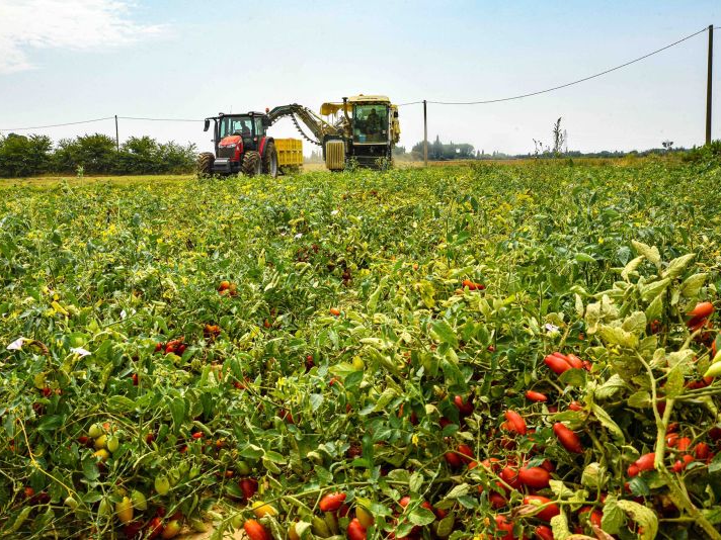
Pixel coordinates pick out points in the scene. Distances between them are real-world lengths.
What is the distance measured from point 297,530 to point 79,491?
1.06m

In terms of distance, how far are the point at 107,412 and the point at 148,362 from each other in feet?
1.18

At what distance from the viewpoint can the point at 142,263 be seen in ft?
15.1

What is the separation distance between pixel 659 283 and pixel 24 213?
6.49 meters

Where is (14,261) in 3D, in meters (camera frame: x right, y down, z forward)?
(-2.36, -0.06, 4.29)

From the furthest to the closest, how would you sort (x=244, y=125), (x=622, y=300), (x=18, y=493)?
(x=244, y=125) > (x=18, y=493) > (x=622, y=300)

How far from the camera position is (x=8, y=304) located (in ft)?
10.2

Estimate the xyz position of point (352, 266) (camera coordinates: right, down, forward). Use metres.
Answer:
(-0.06, -0.03, 5.15)

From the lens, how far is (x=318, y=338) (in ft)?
9.22

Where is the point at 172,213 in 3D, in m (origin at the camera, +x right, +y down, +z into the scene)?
(-2.67, -0.80, 8.98)

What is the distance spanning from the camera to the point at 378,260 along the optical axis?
16.3 feet

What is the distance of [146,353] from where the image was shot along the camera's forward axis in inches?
112

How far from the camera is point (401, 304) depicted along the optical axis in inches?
128

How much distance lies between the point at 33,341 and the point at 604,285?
255 cm

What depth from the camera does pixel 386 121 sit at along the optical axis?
25279mm

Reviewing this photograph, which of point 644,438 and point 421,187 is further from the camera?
point 421,187

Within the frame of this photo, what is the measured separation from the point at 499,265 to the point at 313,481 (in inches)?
69.1

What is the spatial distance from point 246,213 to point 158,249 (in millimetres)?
1817

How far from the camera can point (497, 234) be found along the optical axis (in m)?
5.19

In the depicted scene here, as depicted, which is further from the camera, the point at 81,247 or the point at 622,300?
the point at 81,247

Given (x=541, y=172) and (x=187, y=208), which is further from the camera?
(x=541, y=172)

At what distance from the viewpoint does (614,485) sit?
171 centimetres

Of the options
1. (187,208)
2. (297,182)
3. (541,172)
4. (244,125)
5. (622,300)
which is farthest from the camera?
(244,125)
